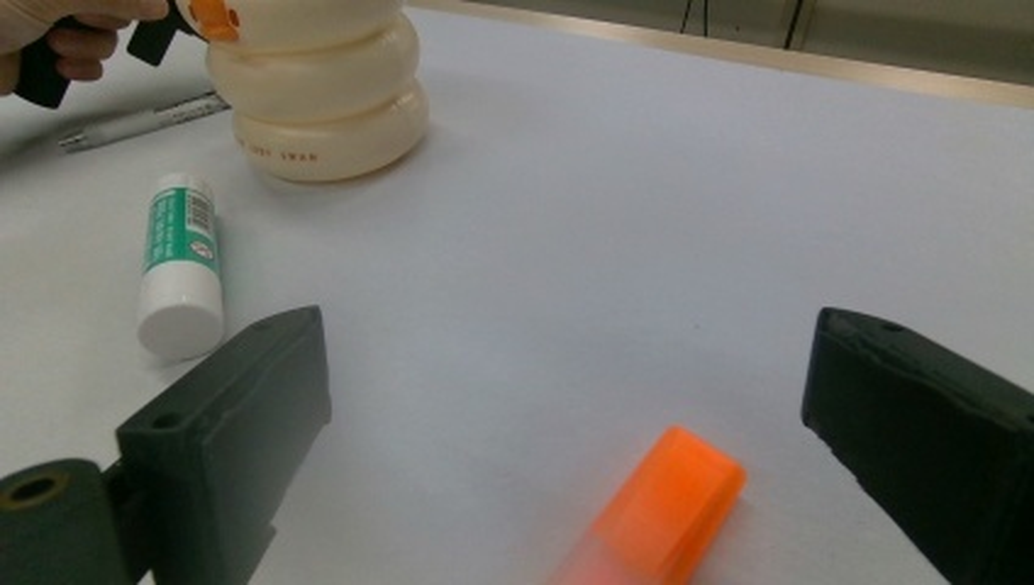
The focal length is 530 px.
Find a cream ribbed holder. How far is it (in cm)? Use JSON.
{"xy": [313, 59], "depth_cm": 22.8}
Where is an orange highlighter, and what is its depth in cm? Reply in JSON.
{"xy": [645, 544], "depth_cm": 12.3}
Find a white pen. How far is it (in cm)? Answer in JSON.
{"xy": [142, 123], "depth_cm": 32.3}
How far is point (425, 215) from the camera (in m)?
0.247
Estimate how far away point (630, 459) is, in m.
0.154
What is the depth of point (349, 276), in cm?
21.9
